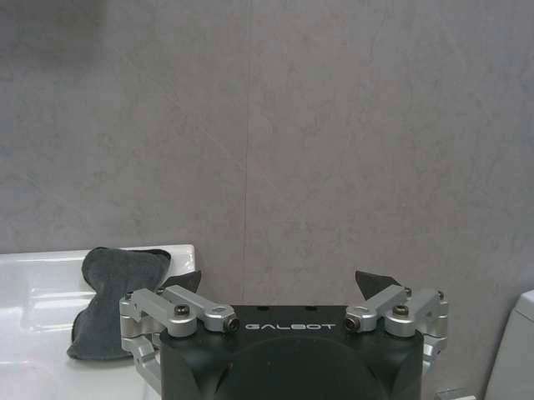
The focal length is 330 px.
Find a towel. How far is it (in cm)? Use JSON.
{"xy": [113, 301], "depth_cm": 37.6}
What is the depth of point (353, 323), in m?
0.122
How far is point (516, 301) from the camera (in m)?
0.707
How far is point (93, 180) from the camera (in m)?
0.444
